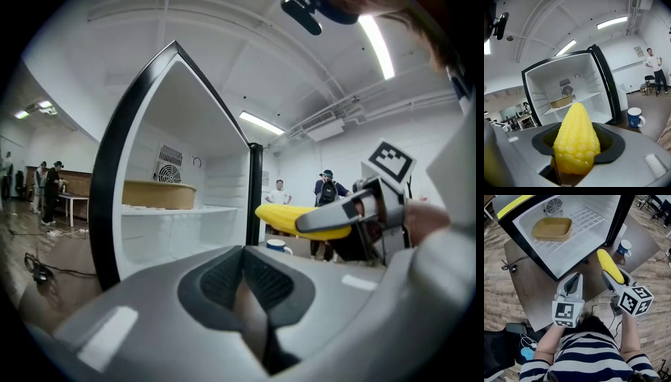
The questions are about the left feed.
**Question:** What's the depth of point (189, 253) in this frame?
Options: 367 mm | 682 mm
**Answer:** 367 mm

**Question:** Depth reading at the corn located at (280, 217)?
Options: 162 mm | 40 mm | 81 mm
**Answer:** 162 mm

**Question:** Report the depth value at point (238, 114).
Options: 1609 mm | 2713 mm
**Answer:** 2713 mm

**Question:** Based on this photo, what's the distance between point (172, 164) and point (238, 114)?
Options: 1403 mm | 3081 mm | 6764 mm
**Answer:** 3081 mm

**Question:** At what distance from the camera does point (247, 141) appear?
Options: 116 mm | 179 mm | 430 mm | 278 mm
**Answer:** 430 mm

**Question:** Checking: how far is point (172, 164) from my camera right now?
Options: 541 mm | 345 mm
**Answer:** 345 mm

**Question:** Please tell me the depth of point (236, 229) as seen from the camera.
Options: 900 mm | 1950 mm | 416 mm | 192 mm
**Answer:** 416 mm

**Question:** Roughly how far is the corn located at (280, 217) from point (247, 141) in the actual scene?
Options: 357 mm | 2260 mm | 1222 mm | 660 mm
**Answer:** 357 mm

